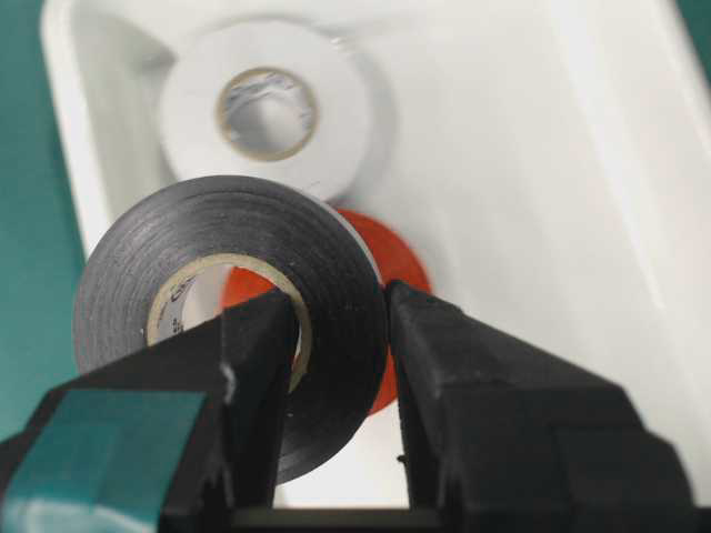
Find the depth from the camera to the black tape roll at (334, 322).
~14.6 centimetres.
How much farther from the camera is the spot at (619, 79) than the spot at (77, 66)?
~5.5 centimetres.
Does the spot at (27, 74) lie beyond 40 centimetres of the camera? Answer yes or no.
No.
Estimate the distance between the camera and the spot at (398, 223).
~27.6 centimetres.
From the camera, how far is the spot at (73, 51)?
~23.4 centimetres.
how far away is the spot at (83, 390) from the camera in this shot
~8.7 centimetres.
